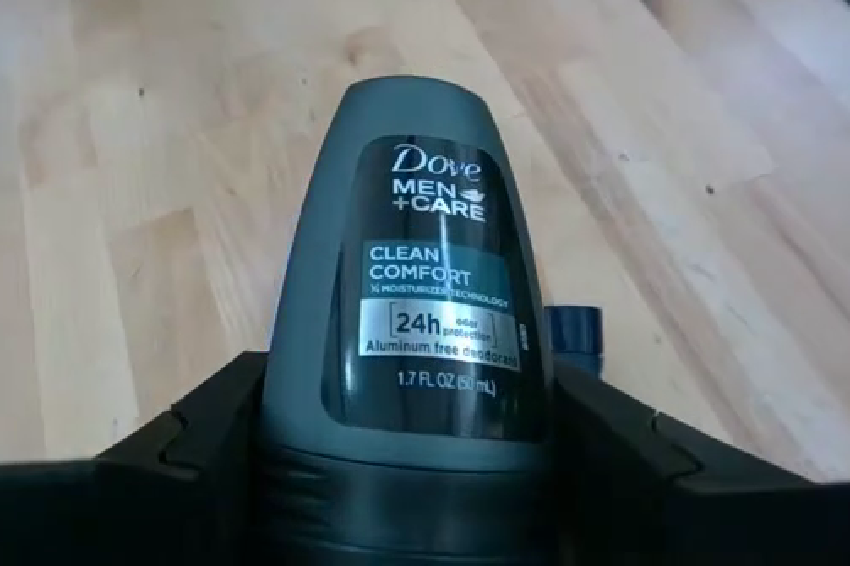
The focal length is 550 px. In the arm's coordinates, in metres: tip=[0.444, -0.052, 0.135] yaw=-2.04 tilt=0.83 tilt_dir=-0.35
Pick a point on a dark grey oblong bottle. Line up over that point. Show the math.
Dark grey oblong bottle: pixel (406, 453)
Where the gripper would land: (396, 363)
Error right in the image ≈ 0.002 m
Error up in the image ≈ -0.021 m
Image right, in the arm's axes = (cos(yaw), sin(yaw)) = (cos(-2.04), sin(-2.04)) = (-0.452, -0.892)
Image up, in the arm's axes = (-sin(yaw), cos(yaw)) = (0.892, -0.452)
Move = error right × image right + error up × image up = 0.002 × (-0.452, -0.892) + (-0.021) × (0.892, -0.452) = (-0.020, 0.008) m
Goal = tip + move = (0.444, -0.052) + (-0.020, 0.008) = (0.424, -0.044) m
Length of the move = √((-0.020)² + 0.008²) = 0.022 m
Lined up before the move (within 0.02 m)? 0.022 ≥ 0.02, so no
